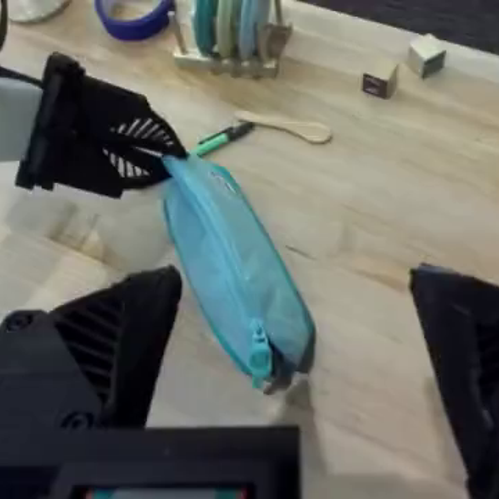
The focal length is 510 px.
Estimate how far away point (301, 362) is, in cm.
45.4
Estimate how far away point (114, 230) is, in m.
0.531
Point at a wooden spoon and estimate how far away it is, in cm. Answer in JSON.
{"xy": [315, 132], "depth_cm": 55.5}
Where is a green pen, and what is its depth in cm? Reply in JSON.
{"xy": [216, 140], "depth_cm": 55.5}
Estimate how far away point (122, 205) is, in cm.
54.2
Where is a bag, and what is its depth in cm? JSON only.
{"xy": [247, 293], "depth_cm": 40.1}
